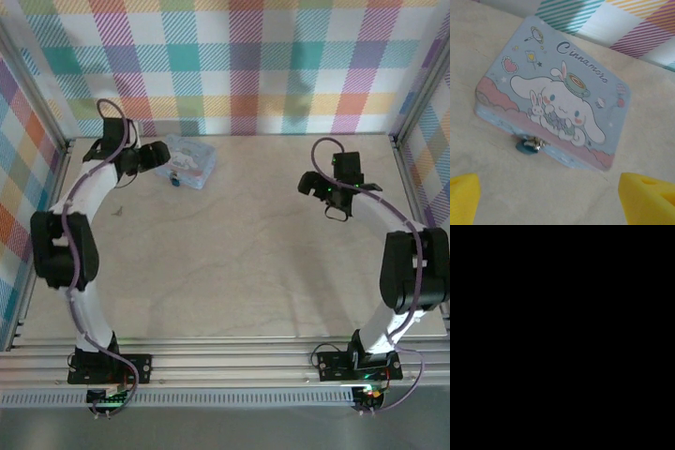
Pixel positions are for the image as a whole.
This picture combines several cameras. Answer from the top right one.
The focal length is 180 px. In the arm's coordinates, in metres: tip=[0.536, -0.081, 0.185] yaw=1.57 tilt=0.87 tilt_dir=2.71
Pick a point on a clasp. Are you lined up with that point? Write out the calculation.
Clasp: pixel (536, 143)
Going straight down, the gripper lands at: (492, 177)
Gap right in the picture ≈ 0.038 m
Gap up in the picture ≈ 0.038 m
Picture right, in the arm's axes = (cos(yaw), sin(yaw)) = (cos(1.57), sin(1.57)) = (0.001, 1.000)
Picture up, in the arm's axes = (-sin(yaw), cos(yaw)) = (-1.000, 0.001)
Move = gap right × picture right + gap up × picture up = 0.038 × (0.001, 1.000) + 0.038 × (-1.000, 0.001) = (-0.038, 0.038) m
Target = tip + move = (0.536, -0.081) + (-0.038, 0.038) = (0.498, -0.043) m
Distance to move = √((-0.038)² + 0.038²) = 0.054 m
Lined up (within 0.02 m)? 0.054 ≥ 0.02, so no
